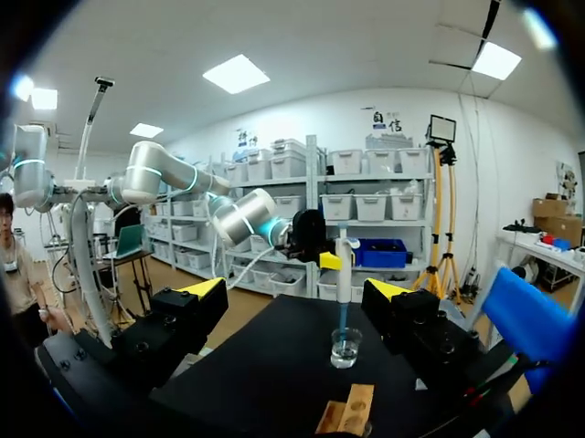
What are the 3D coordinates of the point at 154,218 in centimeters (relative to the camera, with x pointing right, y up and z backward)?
(-295.6, -11.5, -321.5)

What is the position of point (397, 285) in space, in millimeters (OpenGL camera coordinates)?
(1047, -751, -1709)

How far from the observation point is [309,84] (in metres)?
2.065

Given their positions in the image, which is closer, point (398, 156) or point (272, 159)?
point (398, 156)

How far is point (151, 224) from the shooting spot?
10.764 ft

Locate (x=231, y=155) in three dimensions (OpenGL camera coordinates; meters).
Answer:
(-1.033, 0.920, -2.872)

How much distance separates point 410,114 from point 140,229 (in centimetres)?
312.1

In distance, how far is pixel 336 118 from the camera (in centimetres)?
222.9

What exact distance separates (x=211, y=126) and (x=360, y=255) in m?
3.257

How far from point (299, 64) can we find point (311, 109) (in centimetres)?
75.2

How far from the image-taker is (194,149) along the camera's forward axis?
128.02 inches

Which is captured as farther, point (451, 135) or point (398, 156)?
point (398, 156)

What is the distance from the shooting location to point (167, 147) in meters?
3.690

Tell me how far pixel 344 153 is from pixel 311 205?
0.586 meters

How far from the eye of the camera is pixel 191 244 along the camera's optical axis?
104.82 inches

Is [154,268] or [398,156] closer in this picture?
[398,156]

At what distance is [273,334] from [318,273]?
1.512 m

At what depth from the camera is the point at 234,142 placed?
2855mm

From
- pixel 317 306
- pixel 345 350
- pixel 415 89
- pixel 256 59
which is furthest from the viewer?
pixel 415 89

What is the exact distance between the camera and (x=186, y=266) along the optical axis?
2742 mm

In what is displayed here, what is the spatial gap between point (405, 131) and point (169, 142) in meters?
4.678

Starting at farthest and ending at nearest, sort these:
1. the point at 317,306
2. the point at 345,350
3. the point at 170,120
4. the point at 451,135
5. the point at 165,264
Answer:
the point at 165,264 → the point at 170,120 → the point at 451,135 → the point at 317,306 → the point at 345,350

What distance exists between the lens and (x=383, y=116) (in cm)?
199.9
